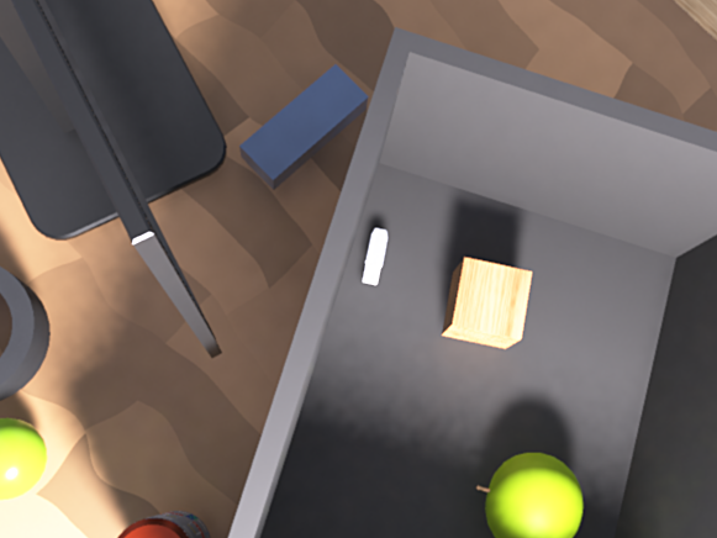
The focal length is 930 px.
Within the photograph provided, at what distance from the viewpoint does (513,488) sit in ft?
2.239

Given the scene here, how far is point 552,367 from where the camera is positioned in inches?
30.40

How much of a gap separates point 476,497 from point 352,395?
0.130 m

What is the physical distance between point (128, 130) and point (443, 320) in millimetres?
307

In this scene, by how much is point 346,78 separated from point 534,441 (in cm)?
34.2

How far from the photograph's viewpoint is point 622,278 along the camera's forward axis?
0.793 metres

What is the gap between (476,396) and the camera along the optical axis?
76.3cm

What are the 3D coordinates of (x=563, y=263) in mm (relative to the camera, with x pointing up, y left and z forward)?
(5, -177, 793)

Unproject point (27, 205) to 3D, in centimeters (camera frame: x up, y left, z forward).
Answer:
(5.1, 26.6, 76.5)

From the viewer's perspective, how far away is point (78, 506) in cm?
72.7

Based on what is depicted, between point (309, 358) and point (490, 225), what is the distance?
11.94 inches

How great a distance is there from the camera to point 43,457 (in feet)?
2.304

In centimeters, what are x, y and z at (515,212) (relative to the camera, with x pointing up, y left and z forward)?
(4.9, -13.6, 79.9)

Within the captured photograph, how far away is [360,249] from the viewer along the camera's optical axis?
2.569 ft

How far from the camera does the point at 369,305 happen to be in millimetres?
773

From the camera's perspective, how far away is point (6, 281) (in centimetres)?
71.3
